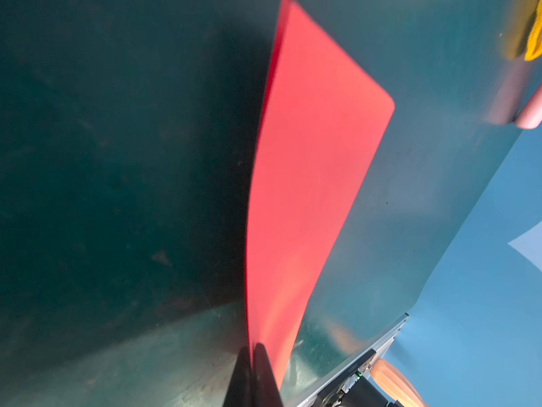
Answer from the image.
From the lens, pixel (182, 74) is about 57 mm away.
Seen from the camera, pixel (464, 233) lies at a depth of 516 mm.
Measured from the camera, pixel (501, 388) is 505 mm away.
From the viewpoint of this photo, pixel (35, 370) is 61 mm away.
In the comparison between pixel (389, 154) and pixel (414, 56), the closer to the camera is pixel (414, 56).
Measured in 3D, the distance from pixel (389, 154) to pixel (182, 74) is 130 mm.
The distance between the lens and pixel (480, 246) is 502 mm.
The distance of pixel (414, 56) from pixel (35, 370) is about 191 mm.
